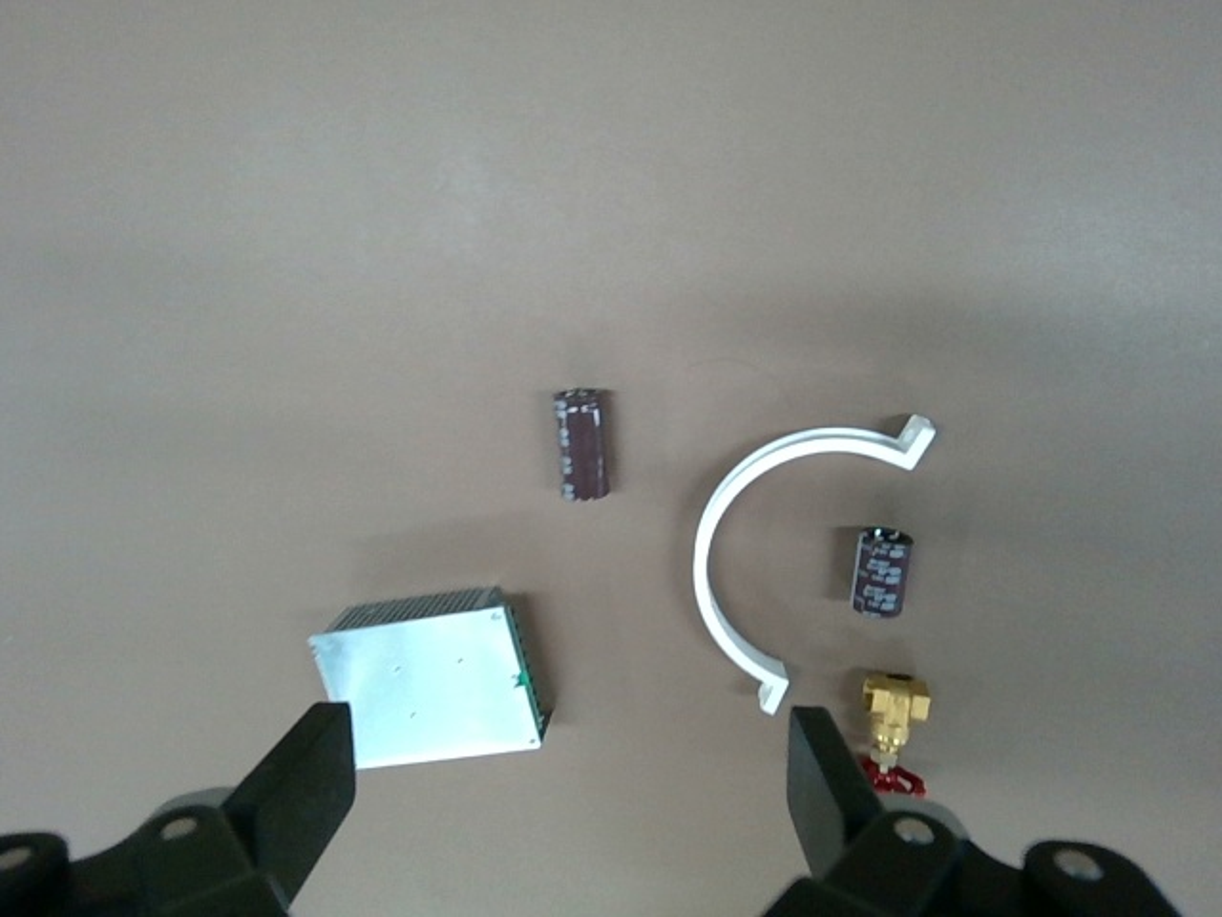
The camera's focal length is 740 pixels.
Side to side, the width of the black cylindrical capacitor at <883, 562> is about 28mm.
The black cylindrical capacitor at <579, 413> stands 26mm high.
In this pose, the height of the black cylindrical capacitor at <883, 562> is 30mm.
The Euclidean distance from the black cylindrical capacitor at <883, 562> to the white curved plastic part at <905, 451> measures 65mm.
